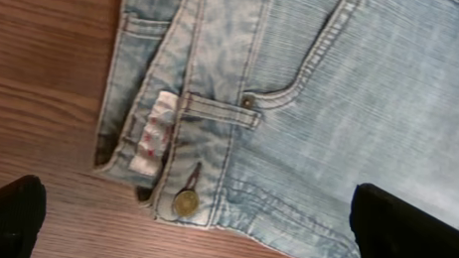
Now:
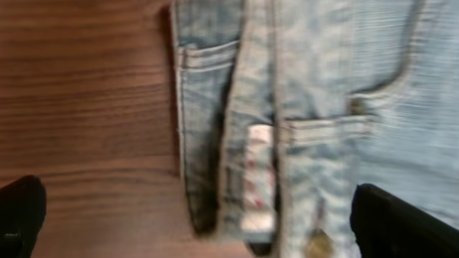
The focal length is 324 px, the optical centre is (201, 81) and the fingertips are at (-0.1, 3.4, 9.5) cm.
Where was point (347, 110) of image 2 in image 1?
[240, 102]
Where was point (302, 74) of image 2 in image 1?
[210, 62]
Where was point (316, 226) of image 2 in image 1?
[188, 182]
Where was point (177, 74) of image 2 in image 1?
[117, 35]
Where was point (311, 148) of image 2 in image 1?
[203, 121]
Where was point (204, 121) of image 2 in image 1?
[129, 79]
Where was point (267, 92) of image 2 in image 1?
[182, 68]
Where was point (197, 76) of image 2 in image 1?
[132, 41]
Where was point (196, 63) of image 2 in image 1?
[133, 28]
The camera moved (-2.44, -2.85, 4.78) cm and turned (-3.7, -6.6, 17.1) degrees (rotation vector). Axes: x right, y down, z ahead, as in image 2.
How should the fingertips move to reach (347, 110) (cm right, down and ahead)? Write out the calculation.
Same point in image 1: (240, 102)
Lens distortion: small
Corrected for the turn = (240, 102) rotated by (3.7, 6.6, -17.1) degrees = (279, 63)
Parallax in x = 279 − 347 = -68 px
Pixels from centre = 279 − 201 = 78 px
Depth = (focal length × move right − pixels from centre × move ahead) ÷ parallax = (324 × (-2.44) − 78 × 4.78) ÷ (-68) = (-790.56 − 372.84) ÷ (-68) = -1163.4 ÷ (-68) = 17.1 cm
Right of the camera = (x − centre x) × depth ÷ focal length = (347 − 201) × 17.1 ÷ 324 = 7.7 cm
Down from the camera = (y − centre y) × depth ÷ focal length = (110 − 81) × 17.1 ÷ 324 = 1.5 cm
Offset = (right, down, depth) − fingertips = (7.7, 1.5, 17.1) − (-0.1, 3.4, 9.5) = (7.8, -1.9, 7.6) cm
Between the fingers? no
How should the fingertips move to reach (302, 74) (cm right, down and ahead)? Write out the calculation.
Same point in image 1: (210, 62)
Lens distortion: small
Corrected for the turn = (210, 62) rotated by (3.7, 6.6, -17.1) degrees = (238, 33)
Parallax in x = 238 − 302 = -64 px
Pixels from centre = 238 − 201 = 37 px
Depth = (focal length × move right − pixels from centre × move ahead) ÷ parallax = (324 × (-2.44) − 37 × 4.78) ÷ (-64) = (-790.56 − 176.86) ÷ (-64) = -967.42 ÷ (-64) = 15.1 cm
Right of the camera = (x − centre x) × depth ÷ focal length = (302 − 201) × 15.1 ÷ 324 = 4.7 cm
Down from the camera = (y − centre y) × depth ÷ focal length = (74 − 81) × 15.1 ÷ 324 = -0.3 cm
Offset = (right, down, depth) − fingertips = (4.7, -0.3, 15.1) − (-0.1, 3.4, 9.5) = (4.8, -3.7, 5.6) cm
Between the fingers? no
